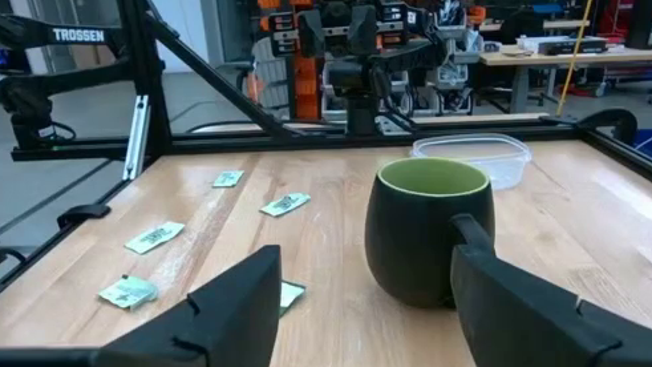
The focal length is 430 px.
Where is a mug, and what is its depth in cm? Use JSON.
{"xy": [425, 228], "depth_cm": 30.1}
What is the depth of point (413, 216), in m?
0.303
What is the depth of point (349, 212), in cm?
51.7
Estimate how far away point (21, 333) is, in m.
0.344
